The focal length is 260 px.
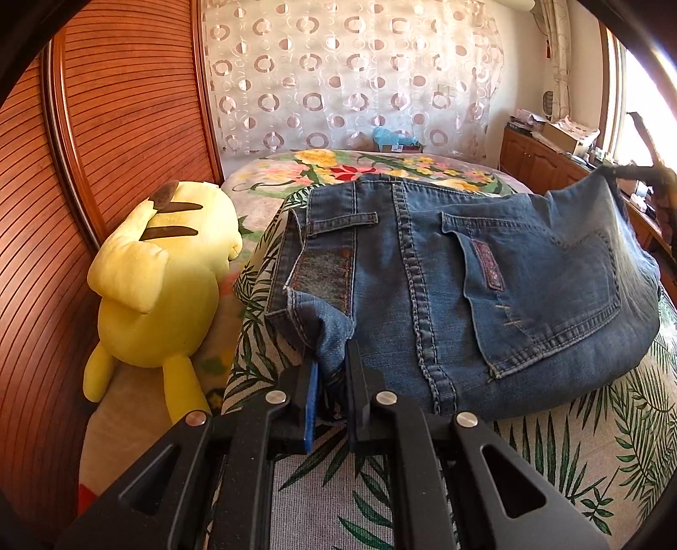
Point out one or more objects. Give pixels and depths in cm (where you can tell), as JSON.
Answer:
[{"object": "yellow plush toy", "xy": [157, 292], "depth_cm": 27.1}, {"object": "fern-print sheet", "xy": [593, 444]}, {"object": "jeans", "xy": [444, 279], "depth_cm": 15.4}, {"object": "wooden headboard", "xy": [106, 140]}]

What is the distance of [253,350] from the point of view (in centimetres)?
14.6

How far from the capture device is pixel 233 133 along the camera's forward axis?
159.4 cm

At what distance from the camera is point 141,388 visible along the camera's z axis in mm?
314

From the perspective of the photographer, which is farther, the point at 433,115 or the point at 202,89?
the point at 433,115

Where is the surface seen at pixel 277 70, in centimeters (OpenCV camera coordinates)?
(-37.2, -143.7, 128.8)

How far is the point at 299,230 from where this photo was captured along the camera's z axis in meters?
0.204

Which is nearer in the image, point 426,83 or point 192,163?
point 192,163

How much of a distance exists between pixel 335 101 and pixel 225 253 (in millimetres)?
1572

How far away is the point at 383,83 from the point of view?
1.380 metres

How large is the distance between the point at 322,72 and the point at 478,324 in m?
1.869

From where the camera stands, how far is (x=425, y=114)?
1.508 meters

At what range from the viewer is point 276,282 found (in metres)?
0.171

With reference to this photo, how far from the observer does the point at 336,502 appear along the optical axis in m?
0.088

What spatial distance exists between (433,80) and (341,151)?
1052 mm

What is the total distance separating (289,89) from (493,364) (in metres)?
1.913

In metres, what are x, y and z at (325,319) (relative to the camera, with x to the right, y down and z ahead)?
(-0.003, 0.015, 0.111)

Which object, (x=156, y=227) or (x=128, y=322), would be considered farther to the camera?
(x=156, y=227)
